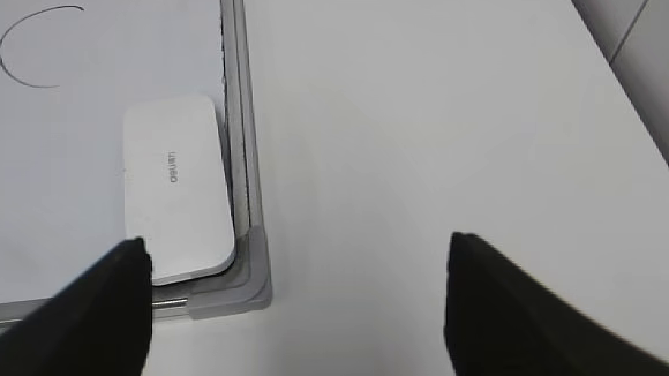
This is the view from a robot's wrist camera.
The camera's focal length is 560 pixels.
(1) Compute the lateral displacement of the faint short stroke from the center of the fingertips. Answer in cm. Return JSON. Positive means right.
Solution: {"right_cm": -21.2}
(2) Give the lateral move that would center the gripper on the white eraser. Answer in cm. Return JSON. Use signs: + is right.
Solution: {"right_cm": -6.2}
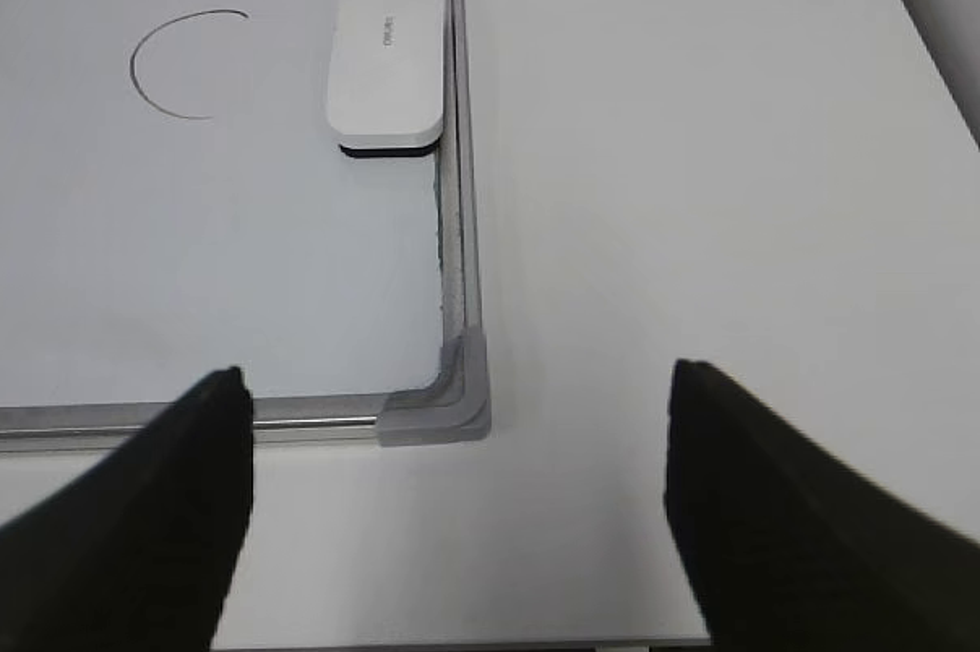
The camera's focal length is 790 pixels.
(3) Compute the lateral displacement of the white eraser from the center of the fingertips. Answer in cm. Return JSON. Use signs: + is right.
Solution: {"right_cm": -3.1}
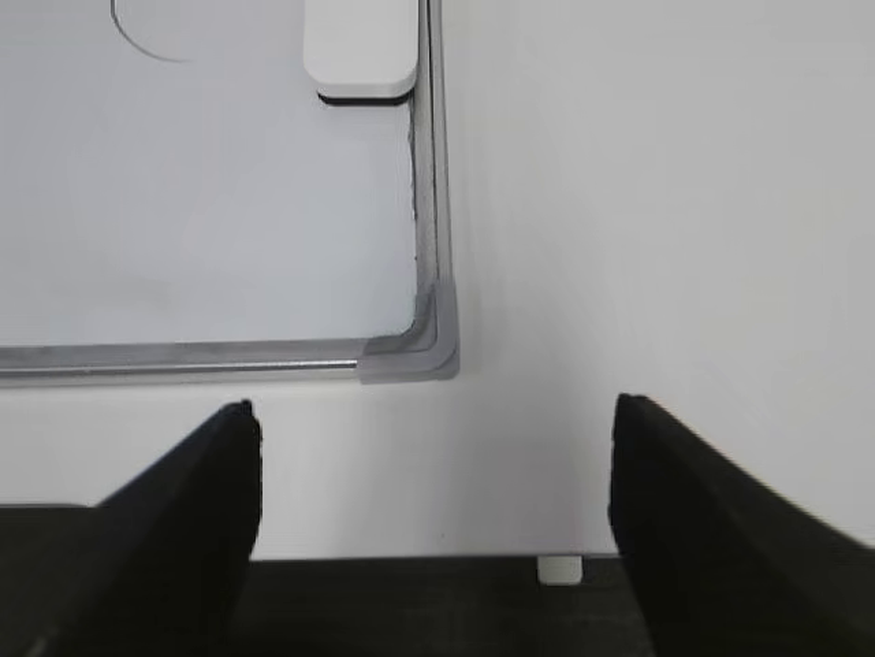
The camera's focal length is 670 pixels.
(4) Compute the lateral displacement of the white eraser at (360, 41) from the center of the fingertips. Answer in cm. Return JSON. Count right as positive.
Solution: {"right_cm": -3.4}
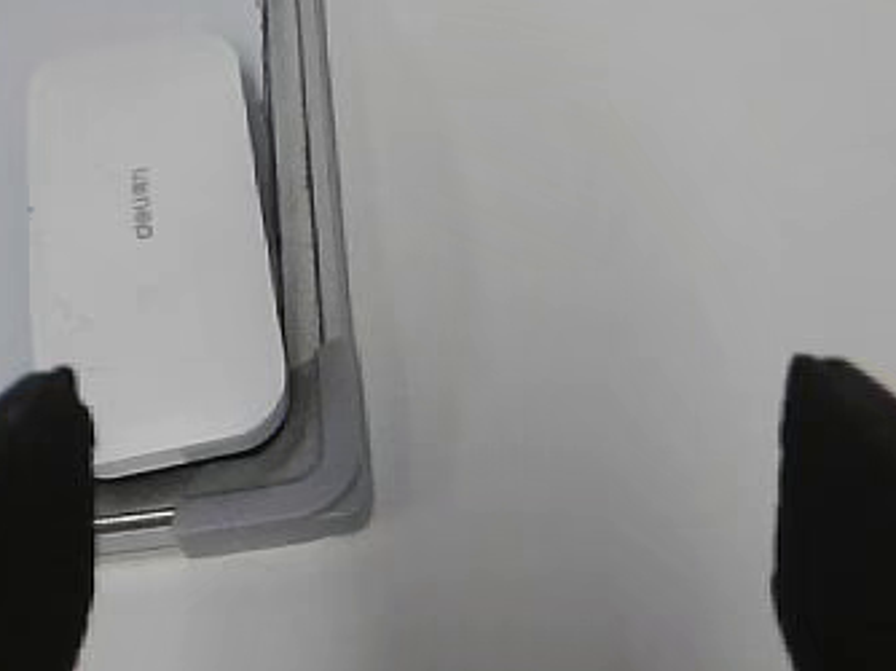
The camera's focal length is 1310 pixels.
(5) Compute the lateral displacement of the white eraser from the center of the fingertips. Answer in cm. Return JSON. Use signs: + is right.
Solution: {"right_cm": -6.2}
